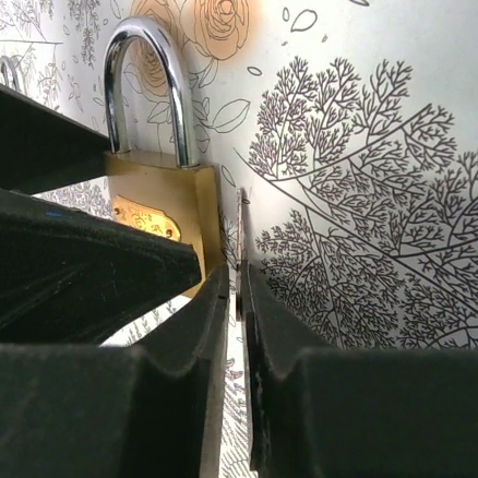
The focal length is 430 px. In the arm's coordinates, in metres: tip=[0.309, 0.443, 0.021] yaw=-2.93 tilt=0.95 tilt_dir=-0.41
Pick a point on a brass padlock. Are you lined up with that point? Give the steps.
Brass padlock: at (164, 193)
Where the gripper would land if lowered vertically: (236, 275)
Offset right in the picture ≈ -0.029 m
Offset up in the picture ≈ 0.025 m
Picture right, in the arm's axes = (cos(yaw), sin(yaw)) = (cos(-2.93), sin(-2.93)) = (-0.978, -0.210)
Picture up, in the arm's axes = (-sin(yaw), cos(yaw)) = (0.210, -0.978)
Move = offset right × picture right + offset up × picture up = -0.029 × (-0.978, -0.210) + 0.025 × (0.210, -0.978) = (0.034, -0.018) m
Target = tip + move = (0.309, 0.443) + (0.034, -0.018) = (0.343, 0.425) m
Distance to move = √(0.034² + (-0.018)²) = 0.038 m
Lined up (within 0.02 m)? 0.038 ≥ 0.02, so no
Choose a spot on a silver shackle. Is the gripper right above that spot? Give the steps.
Silver shackle: at (136, 27)
Where the gripper would land if lowered vertically: (236, 275)
Offset right in the picture ≈ -0.048 m
Offset up in the picture ≈ 0.081 m
Picture right, in the arm's axes = (cos(yaw), sin(yaw)) = (cos(-2.93), sin(-2.93)) = (-0.978, -0.210)
Picture up, in the arm's axes = (-sin(yaw), cos(yaw)) = (0.210, -0.978)
Move = offset right × picture right + offset up × picture up = -0.048 × (-0.978, -0.210) + 0.081 × (0.210, -0.978) = (0.064, -0.069) m
Target = tip + move = (0.309, 0.443) + (0.064, -0.069) = (0.373, 0.374) m
Distance to move = √(0.064² + (-0.069)²) = 0.094 m
Lined up (within 0.02 m)? 0.094 ≥ 0.02, so no
